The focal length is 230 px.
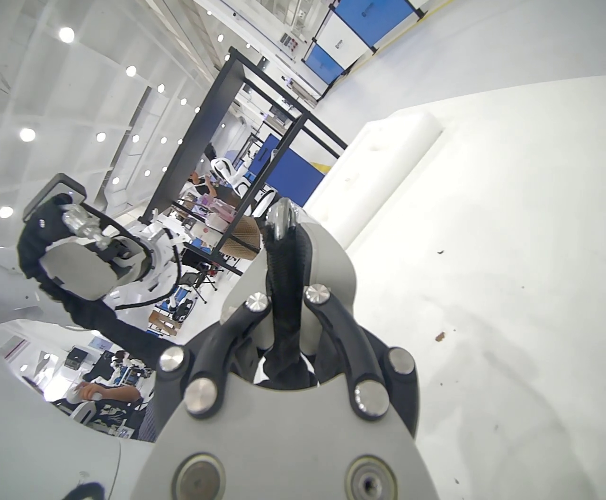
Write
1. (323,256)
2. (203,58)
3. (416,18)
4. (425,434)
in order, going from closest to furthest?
(323,256)
(425,434)
(416,18)
(203,58)

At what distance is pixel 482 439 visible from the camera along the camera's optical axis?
13.9cm

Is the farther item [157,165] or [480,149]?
[157,165]

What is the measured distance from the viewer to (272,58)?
15.159 feet

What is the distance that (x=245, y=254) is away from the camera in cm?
150.4

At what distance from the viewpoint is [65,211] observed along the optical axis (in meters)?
0.246

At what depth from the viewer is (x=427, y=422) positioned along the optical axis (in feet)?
0.571

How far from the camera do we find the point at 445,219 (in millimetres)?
260

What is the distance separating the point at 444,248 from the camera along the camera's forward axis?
0.799 feet

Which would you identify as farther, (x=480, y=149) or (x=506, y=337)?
(x=480, y=149)

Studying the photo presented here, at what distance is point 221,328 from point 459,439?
0.202 m

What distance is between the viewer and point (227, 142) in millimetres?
4669

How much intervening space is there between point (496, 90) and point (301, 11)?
6059 millimetres

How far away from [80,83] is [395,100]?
487.3 centimetres

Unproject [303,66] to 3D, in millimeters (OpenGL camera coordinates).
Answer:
(307, 3934, -4849)

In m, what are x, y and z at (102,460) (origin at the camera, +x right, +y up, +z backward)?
(-0.257, -0.301, -0.285)

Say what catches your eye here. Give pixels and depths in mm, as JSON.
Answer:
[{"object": "silver cylinder", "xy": [281, 221], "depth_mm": 97}, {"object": "sleeve", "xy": [284, 293], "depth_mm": 103}]

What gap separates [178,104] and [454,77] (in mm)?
6297
